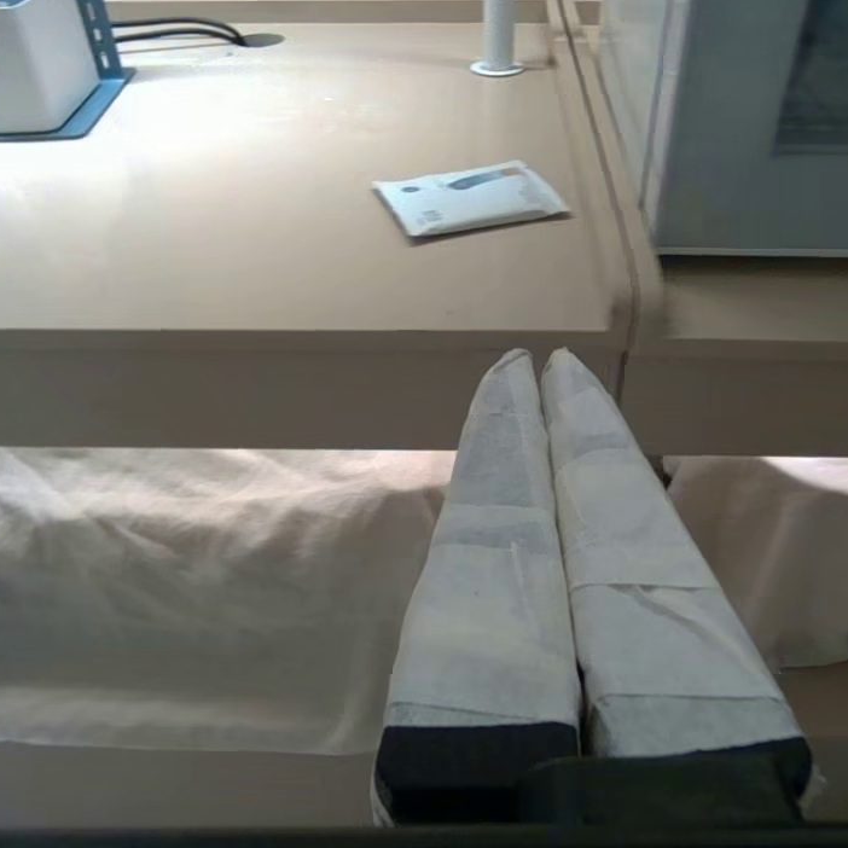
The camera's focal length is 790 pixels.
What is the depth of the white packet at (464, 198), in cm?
59.4
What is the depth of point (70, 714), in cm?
80.1
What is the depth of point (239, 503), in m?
0.772
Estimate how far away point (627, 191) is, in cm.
53.7
